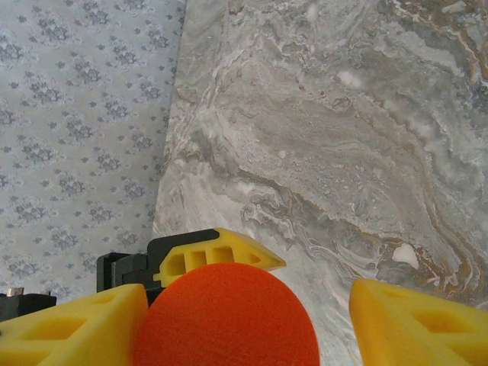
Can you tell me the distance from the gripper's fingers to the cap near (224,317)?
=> 0.015 m.
